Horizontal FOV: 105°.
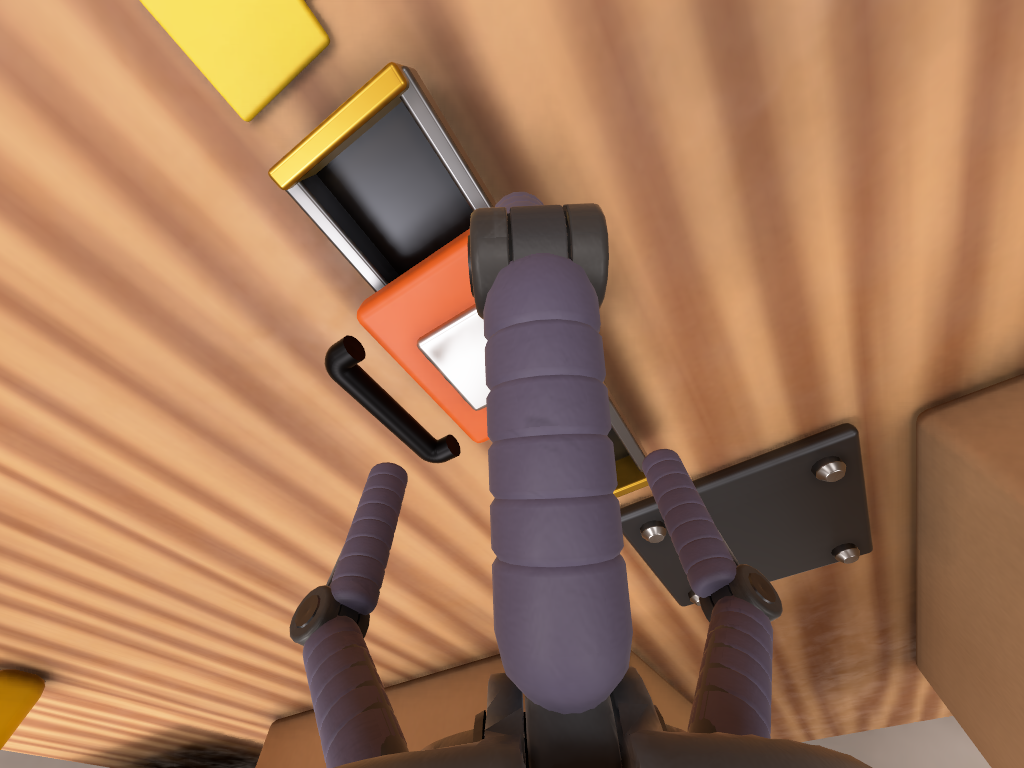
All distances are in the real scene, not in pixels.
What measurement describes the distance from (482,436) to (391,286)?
0.278 ft

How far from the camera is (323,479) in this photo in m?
0.289

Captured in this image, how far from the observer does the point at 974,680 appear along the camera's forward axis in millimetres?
384

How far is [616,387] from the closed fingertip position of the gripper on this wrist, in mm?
133

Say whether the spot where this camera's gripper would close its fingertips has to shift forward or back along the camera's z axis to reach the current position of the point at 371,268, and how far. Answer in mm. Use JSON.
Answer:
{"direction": "forward", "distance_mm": 38}

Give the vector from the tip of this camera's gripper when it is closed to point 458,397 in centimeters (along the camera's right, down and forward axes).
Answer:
(-2.9, -0.1, 5.4)

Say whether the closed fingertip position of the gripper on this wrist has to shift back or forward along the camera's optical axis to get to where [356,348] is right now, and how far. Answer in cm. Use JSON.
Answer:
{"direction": "forward", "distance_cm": 3.5}

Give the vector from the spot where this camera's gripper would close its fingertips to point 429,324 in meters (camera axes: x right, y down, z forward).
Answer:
(-0.037, -0.031, 0.031)

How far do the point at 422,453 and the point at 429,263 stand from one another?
92mm

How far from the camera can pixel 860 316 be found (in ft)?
0.738

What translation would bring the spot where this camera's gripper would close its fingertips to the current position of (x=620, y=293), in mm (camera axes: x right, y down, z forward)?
(54, -55, 81)

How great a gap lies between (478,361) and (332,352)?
0.195ft

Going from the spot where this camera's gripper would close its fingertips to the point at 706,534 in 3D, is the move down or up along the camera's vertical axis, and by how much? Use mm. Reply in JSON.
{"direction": "down", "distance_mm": 37}

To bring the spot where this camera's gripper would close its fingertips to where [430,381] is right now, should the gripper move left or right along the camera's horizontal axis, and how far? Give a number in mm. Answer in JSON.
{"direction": "left", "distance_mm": 40}

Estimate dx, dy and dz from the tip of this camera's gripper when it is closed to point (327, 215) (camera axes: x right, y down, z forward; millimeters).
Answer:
(-76, -73, 25)

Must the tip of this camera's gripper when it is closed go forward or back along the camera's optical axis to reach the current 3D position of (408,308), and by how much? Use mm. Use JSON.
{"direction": "forward", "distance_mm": 26}

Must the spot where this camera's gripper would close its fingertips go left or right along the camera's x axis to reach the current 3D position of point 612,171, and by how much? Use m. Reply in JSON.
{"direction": "right", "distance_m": 0.041}

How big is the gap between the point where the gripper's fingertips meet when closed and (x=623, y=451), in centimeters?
15.7

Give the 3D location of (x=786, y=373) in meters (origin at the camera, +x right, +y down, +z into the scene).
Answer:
(0.171, -0.007, 0.247)

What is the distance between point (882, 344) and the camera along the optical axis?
0.777 ft
